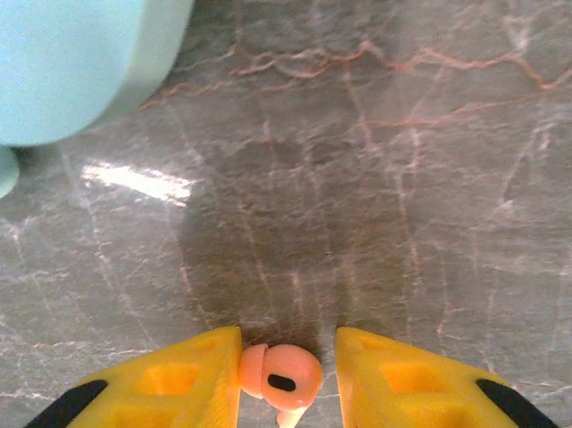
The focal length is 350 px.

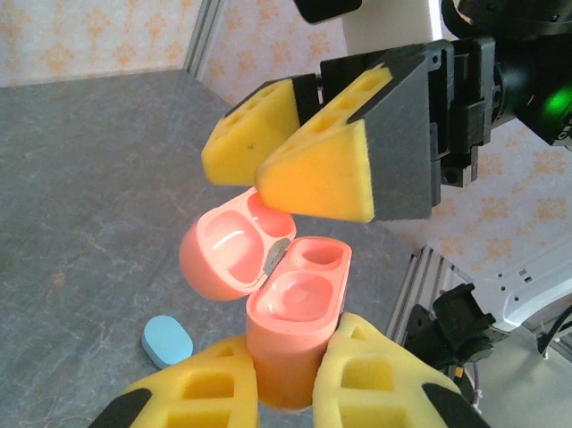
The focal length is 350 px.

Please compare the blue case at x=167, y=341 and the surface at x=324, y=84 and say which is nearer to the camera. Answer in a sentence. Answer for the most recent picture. The surface at x=324, y=84 is closer to the camera.
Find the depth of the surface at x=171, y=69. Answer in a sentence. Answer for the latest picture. Its depth is about 846 millimeters.
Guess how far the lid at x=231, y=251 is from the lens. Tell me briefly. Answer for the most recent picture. Maybe 87 millimeters.
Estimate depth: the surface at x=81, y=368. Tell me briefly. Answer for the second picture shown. About 338 millimeters.
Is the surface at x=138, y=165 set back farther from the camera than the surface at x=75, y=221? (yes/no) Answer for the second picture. yes
